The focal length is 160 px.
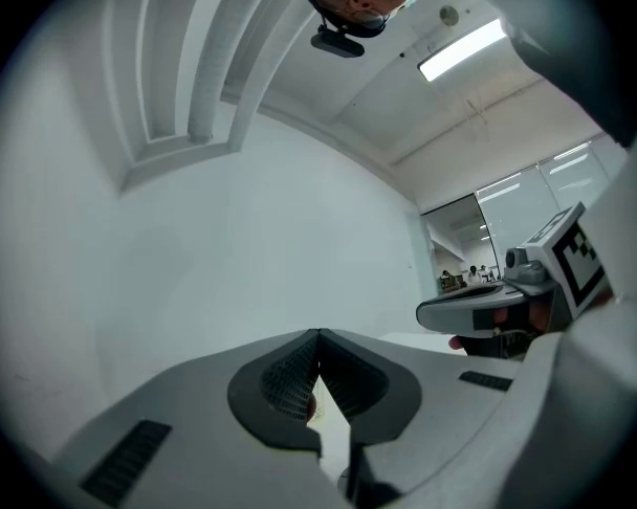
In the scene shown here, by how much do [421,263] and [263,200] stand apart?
2.10m

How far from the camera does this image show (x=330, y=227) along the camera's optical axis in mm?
1066

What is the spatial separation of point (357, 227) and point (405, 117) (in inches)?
92.13

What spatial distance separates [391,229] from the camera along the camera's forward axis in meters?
1.62

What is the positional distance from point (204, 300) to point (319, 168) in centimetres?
116.3

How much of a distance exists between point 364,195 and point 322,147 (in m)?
0.60

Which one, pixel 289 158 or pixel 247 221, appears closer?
pixel 247 221

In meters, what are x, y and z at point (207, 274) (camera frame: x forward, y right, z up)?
(0.579, -0.459, -0.085)

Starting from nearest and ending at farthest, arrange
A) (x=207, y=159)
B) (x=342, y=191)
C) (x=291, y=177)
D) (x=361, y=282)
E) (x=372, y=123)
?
(x=207, y=159)
(x=291, y=177)
(x=361, y=282)
(x=342, y=191)
(x=372, y=123)

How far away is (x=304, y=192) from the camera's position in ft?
3.31

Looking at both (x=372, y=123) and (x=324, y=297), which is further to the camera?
(x=372, y=123)

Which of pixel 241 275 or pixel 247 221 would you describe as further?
pixel 247 221

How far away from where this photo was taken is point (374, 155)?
2400mm

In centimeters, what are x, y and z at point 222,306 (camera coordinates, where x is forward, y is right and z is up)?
(58.2, -39.7, -21.5)

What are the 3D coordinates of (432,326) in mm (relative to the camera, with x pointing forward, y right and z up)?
(115, 101, -64)

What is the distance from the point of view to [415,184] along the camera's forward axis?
259.7 centimetres

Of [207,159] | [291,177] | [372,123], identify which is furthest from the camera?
[372,123]

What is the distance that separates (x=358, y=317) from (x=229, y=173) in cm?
118.1

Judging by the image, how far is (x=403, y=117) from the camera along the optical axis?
186.4 cm

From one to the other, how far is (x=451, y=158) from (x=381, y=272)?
2.60 m

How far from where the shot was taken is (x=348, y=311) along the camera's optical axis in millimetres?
973

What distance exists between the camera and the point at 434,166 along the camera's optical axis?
7.395 ft

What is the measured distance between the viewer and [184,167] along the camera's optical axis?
0.59 m
